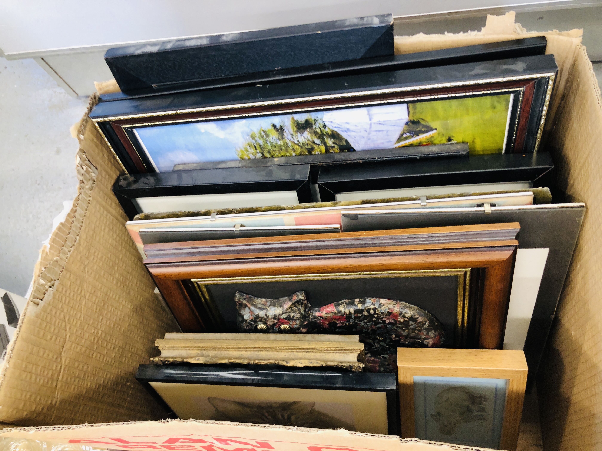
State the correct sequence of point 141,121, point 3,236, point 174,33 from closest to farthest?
point 141,121 < point 174,33 < point 3,236

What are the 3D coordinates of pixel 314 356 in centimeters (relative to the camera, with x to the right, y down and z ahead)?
(2, 20, 67)

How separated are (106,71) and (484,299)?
1186mm

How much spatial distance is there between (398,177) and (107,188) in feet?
1.68

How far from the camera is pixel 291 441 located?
52 centimetres

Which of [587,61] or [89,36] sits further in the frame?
[89,36]

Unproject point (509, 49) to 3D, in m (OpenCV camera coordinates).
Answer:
(0.29, -0.25, 0.63)

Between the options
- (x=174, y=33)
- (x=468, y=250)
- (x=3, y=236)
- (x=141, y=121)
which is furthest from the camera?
(x=3, y=236)

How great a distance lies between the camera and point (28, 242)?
4.27 feet

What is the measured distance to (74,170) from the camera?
4.63ft

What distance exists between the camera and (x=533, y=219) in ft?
2.01

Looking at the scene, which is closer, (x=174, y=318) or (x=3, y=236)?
(x=174, y=318)

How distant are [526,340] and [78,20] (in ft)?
4.03

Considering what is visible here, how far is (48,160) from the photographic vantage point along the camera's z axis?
143cm

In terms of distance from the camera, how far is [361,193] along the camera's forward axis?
0.74 m

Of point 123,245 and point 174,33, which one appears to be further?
point 174,33

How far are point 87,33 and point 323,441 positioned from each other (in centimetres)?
113

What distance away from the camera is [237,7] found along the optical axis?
3.24 ft

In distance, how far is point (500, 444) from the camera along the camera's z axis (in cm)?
78

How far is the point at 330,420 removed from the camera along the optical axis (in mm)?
764

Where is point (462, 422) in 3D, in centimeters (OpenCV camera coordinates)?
(28, 34, 78)

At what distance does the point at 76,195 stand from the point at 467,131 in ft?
2.15

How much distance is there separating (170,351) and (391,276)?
379mm
